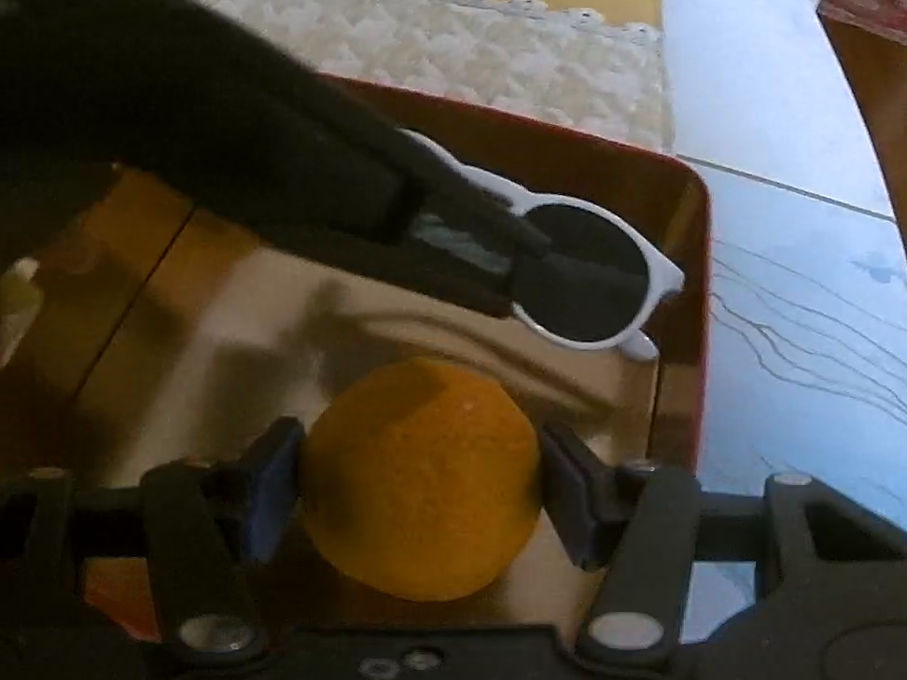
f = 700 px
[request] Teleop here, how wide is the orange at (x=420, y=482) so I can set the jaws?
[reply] The orange at (x=420, y=482): about 4.5 cm.
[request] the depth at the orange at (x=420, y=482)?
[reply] Estimated at 11.9 cm.
